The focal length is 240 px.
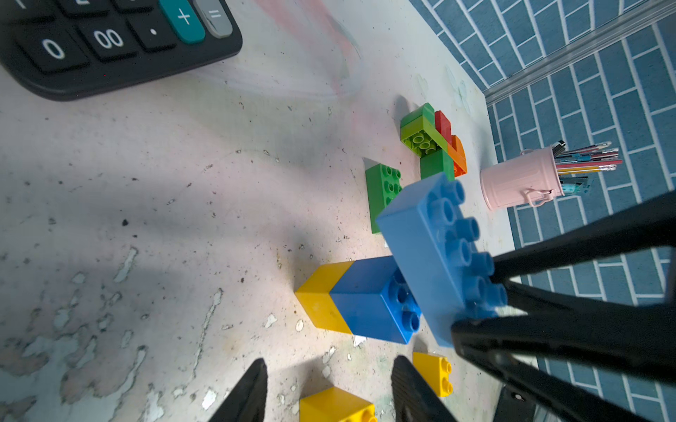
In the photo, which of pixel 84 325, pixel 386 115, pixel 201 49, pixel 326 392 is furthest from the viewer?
pixel 386 115

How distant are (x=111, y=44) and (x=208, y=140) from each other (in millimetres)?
54

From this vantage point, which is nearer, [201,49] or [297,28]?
[201,49]

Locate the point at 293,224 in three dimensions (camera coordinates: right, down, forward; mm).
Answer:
(-28, -1, 178)

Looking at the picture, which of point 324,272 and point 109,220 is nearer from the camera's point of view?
point 109,220

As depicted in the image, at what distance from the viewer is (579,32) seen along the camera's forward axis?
55.7cm

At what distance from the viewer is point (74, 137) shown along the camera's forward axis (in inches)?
4.26

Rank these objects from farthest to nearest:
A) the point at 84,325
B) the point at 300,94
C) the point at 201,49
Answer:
1. the point at 300,94
2. the point at 201,49
3. the point at 84,325

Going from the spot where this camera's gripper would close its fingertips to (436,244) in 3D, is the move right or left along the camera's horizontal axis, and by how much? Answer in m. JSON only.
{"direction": "right", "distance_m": 0.040}

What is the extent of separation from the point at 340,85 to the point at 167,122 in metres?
0.171

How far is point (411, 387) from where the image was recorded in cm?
7.4

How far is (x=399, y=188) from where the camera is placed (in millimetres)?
244

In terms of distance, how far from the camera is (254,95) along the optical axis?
0.175m

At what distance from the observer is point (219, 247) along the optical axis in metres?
0.142

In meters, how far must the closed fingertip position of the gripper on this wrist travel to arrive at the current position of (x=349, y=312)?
0.043

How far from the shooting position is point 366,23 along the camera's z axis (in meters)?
0.302

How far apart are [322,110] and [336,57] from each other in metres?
0.072

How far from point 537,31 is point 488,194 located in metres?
0.385

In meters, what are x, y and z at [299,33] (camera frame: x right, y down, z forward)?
(-0.028, -0.166, 0.217)

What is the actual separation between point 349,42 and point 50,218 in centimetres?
29.2

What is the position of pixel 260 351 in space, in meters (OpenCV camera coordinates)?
(-0.043, 0.072, 0.146)

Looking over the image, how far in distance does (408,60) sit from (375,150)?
0.661ft

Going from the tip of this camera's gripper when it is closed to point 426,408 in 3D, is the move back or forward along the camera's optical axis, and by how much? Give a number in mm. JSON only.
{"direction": "back", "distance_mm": 30}

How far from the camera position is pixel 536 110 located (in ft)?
2.108

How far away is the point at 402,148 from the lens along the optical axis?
1.009 feet

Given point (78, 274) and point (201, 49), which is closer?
point (78, 274)

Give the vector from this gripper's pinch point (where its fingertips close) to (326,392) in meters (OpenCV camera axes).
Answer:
(-0.002, 0.059, 0.072)
